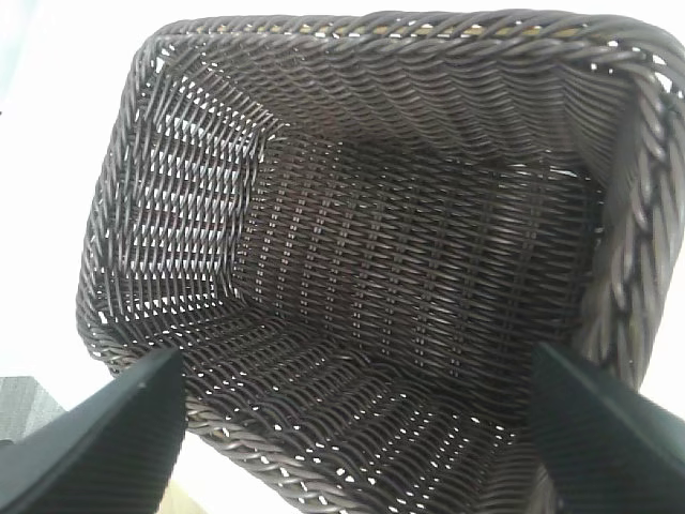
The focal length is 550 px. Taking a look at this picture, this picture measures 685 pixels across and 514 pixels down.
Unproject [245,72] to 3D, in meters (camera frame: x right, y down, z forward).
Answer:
(-0.051, -0.087, 0.278)

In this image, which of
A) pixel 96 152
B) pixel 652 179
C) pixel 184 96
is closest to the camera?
pixel 652 179

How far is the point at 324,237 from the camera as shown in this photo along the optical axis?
326 mm

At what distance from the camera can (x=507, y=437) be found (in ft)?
0.81

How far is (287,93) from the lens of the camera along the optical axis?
11.28 inches

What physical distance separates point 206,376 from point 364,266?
0.10 meters

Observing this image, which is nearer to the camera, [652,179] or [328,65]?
[652,179]

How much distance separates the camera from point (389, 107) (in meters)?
0.26

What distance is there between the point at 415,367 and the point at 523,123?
5.18 inches

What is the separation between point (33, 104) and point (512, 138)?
476 mm

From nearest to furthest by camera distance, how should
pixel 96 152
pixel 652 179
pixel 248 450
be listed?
pixel 652 179 → pixel 248 450 → pixel 96 152

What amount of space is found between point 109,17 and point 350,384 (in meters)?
0.41

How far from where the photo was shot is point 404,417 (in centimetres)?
25.5

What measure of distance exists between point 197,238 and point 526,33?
0.23 meters

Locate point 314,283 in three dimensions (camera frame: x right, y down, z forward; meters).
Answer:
(-0.019, 0.023, 0.325)

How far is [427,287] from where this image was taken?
287mm

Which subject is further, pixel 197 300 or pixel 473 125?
pixel 197 300

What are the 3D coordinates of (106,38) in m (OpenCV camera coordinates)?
(-0.212, -0.184, 0.491)

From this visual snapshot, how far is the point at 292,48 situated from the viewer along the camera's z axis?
237 millimetres

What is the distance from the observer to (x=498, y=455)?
235 mm

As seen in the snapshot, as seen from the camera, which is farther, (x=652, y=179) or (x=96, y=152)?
(x=96, y=152)

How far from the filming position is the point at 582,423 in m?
0.10

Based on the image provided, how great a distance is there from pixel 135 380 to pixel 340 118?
216 mm
